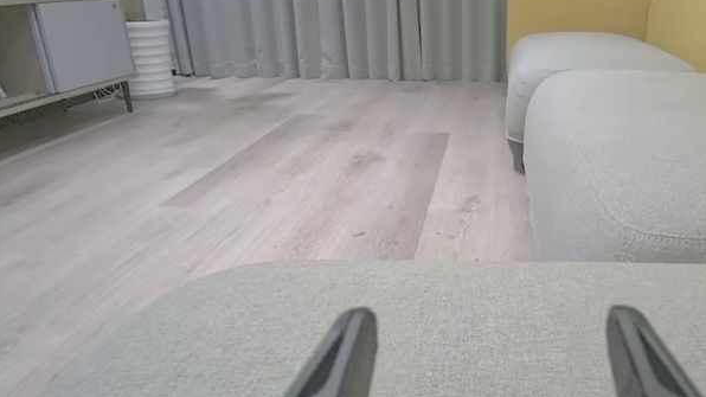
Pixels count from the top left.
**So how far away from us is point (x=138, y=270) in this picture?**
About 4 feet

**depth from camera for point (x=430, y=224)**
About 5 feet

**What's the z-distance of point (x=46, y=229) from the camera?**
About 5 feet

